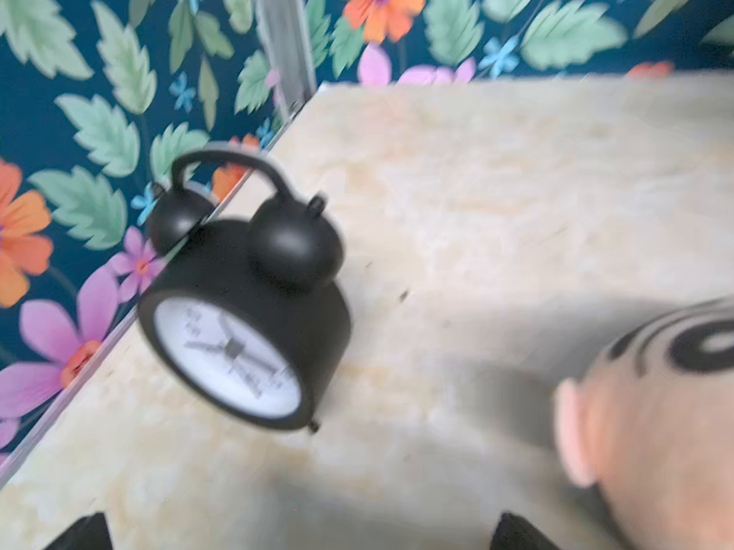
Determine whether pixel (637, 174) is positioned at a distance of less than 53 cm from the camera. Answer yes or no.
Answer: Yes
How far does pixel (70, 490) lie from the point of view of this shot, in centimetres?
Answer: 17.9
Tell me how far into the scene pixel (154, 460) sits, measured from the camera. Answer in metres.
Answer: 0.184
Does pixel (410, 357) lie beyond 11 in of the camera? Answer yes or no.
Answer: No
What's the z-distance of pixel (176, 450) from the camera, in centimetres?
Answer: 18.6
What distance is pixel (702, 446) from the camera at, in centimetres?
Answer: 11.0
